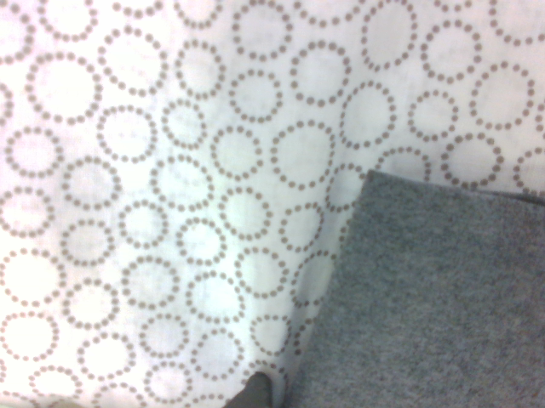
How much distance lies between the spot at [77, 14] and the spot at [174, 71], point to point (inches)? Looks like 1.0 inches.
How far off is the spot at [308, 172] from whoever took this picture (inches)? About 5.1 inches.
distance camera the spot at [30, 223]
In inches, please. Maybe 5.2 inches.
